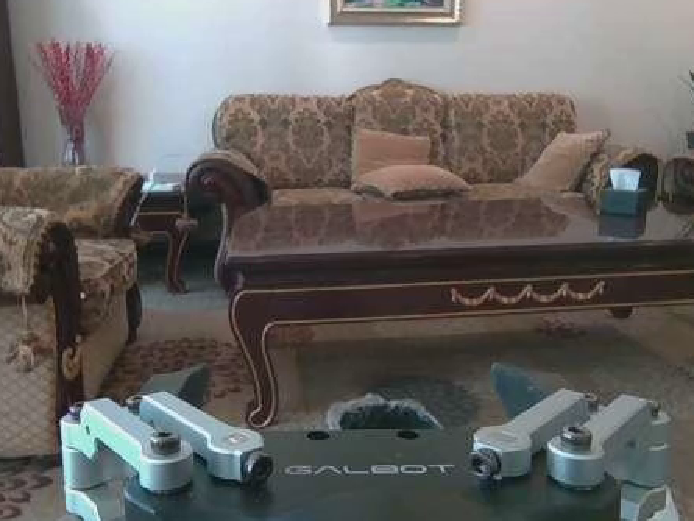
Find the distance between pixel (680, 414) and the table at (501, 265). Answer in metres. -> 0.70 meters
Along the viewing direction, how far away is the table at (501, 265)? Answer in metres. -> 1.75 meters
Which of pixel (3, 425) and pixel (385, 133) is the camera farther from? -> Pixel (385, 133)
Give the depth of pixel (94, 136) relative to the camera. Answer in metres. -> 3.54 meters
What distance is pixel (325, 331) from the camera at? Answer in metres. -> 2.50 meters
